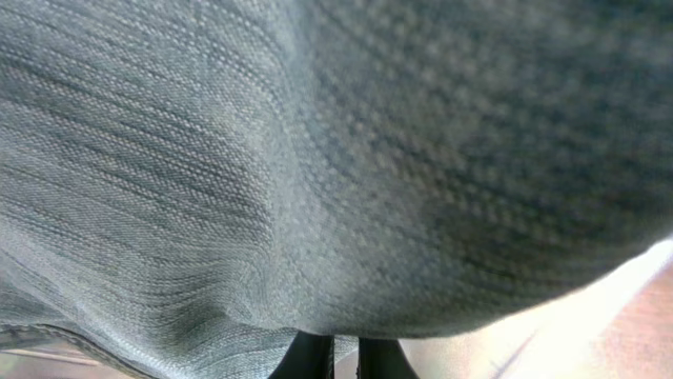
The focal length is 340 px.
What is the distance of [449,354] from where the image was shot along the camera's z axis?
11.01 inches

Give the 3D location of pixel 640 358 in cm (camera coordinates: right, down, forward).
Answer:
(24.0, 13.3, 26.5)

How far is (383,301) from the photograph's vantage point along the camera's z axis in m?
0.082

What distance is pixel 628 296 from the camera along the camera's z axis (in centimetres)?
23.0

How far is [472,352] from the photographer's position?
277mm

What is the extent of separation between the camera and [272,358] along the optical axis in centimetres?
13.4

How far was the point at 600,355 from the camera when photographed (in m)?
0.266

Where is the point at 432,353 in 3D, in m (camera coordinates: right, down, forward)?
(0.082, 0.136, 0.280)

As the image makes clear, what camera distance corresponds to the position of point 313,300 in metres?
0.089

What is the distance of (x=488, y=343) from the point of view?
0.270 metres

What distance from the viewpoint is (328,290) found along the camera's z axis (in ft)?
0.282

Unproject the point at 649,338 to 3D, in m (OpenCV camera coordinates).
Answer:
(0.234, 0.111, 0.251)
